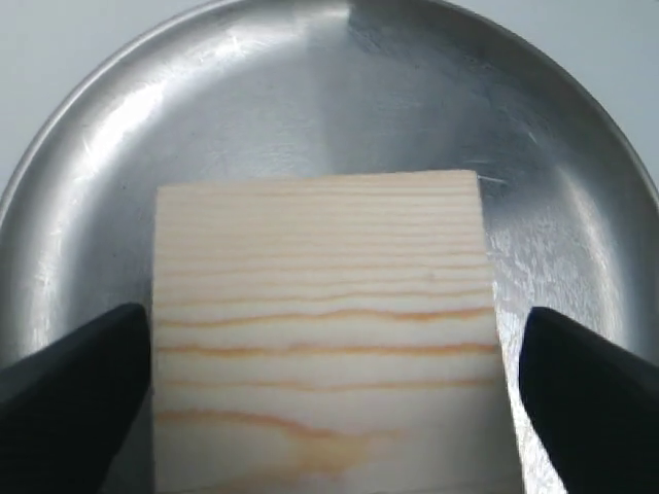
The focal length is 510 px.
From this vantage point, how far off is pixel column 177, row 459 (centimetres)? ~10.0 centimetres
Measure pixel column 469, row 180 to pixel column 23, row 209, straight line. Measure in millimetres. ~161 millimetres
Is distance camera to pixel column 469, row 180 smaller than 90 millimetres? No
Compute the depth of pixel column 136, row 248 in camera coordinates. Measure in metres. ~0.199 metres
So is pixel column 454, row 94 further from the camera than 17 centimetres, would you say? Yes
